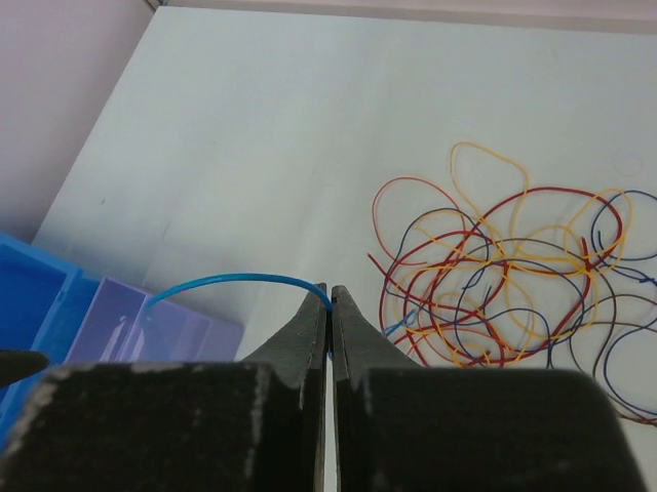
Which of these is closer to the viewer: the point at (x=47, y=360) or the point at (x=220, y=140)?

point at (x=47, y=360)

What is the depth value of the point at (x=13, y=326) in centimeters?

53

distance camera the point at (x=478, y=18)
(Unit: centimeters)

52

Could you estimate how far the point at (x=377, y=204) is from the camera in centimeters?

48

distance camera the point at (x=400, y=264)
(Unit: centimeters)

45

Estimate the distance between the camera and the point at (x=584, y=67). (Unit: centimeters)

46

